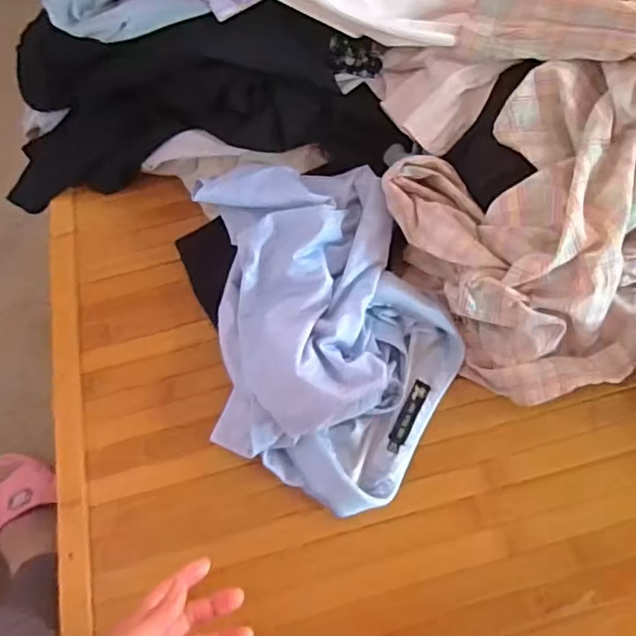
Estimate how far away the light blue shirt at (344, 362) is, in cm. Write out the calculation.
Edges: (346, 171), (346, 517)
Physical size: about 33.3 cm
Size in the image = 517 - 171 = 346 px
Focal length: about 580 px
Depth = focal length * physical size / size in the image = 580 * 33.3 / 346 = 55.8 cm
